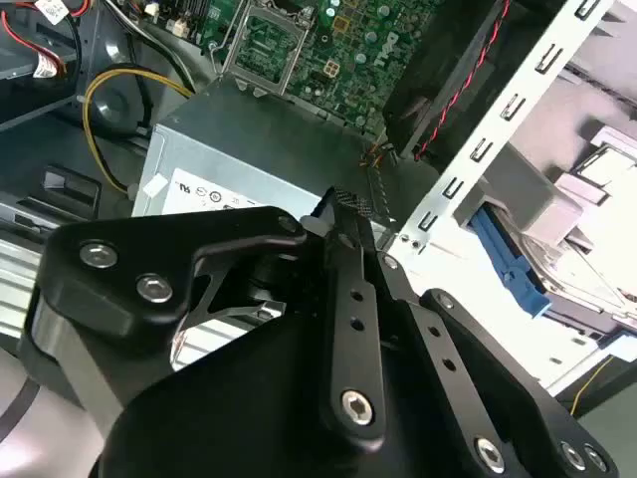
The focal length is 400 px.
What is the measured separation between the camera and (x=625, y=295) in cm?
44.5

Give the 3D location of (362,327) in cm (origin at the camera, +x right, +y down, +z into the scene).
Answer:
(1.0, 1.9, 8.5)

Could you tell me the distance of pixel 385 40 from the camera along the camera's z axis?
29.9 centimetres

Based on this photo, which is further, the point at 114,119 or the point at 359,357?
the point at 114,119

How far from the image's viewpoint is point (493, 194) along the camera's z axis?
1.146ft

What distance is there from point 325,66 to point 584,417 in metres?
2.193

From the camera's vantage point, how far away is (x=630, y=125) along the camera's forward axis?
33.4 centimetres

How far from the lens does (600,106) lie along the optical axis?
32.8 cm

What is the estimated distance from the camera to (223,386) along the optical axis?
6.5 centimetres

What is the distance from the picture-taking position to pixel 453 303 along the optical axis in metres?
0.119

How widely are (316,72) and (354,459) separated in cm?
29.7

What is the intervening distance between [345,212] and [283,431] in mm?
99

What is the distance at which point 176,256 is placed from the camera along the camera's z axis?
82 mm

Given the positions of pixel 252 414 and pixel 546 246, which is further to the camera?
pixel 546 246

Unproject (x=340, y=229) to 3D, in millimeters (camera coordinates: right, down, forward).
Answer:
(8, -3, 135)

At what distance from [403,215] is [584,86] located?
218mm

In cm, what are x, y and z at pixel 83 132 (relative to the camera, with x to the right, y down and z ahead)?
(-19.9, -8.9, 33.3)

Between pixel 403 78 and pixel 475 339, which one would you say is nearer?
pixel 475 339

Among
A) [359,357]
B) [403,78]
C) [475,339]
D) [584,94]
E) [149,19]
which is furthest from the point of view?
[584,94]

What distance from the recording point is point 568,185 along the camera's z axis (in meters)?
0.359

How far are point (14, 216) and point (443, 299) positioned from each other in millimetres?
235

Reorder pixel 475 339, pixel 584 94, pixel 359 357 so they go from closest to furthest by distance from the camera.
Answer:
pixel 359 357, pixel 475 339, pixel 584 94

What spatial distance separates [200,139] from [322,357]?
0.165 metres
